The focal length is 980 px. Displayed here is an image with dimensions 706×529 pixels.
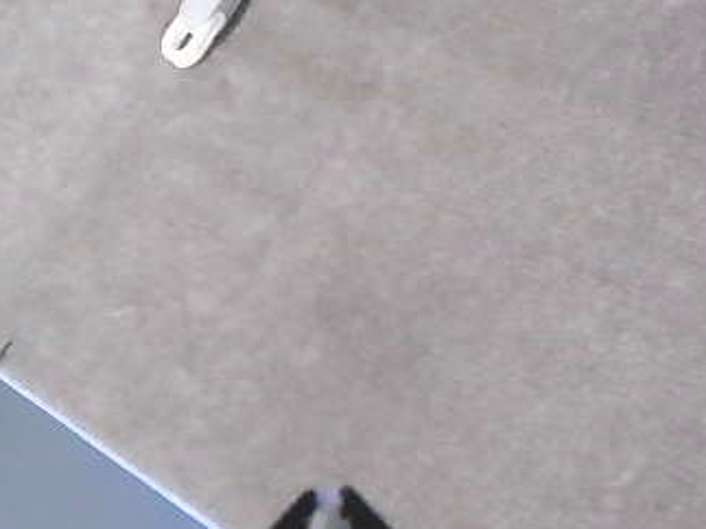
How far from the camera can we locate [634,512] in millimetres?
268

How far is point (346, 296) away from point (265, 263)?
34 millimetres

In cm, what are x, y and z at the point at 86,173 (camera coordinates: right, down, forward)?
(-10.2, -3.5, 37.9)

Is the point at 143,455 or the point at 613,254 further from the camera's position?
the point at 143,455

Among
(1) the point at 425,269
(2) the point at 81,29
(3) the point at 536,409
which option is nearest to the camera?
(3) the point at 536,409

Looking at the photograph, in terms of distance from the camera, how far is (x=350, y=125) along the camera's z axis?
1.136ft

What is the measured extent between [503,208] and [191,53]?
0.473 feet

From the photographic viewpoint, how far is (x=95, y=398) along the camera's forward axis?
0.341 m

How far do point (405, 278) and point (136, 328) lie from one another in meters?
0.099

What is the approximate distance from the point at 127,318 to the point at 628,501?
0.594 ft

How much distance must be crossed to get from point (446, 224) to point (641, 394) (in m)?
0.082

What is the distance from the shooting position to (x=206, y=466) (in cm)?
31.8

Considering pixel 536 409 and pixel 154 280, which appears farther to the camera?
pixel 154 280

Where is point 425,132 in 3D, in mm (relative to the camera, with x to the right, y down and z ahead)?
(24, -44, 335)

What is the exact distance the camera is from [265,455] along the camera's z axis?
31.2 cm

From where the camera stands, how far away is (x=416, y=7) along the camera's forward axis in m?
0.355

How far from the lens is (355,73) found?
35.4 centimetres

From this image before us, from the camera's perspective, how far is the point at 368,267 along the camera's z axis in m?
0.324

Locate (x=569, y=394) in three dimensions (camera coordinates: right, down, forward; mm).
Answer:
(63, 38, 286)

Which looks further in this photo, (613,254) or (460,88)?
(460,88)

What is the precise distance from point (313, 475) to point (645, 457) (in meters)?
0.099

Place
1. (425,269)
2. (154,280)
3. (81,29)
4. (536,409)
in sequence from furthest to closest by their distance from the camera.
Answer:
1. (81,29)
2. (154,280)
3. (425,269)
4. (536,409)

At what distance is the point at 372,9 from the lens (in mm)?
361
